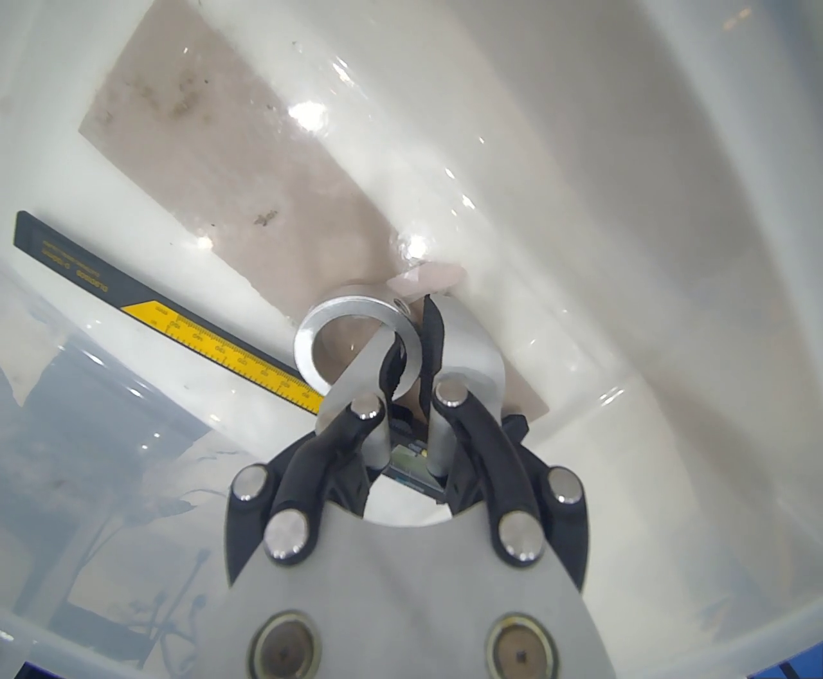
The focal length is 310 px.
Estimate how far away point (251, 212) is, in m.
0.104
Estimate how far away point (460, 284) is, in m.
0.114
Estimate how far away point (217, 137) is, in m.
0.093
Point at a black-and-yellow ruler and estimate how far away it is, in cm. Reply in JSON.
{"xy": [186, 331], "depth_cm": 11.9}
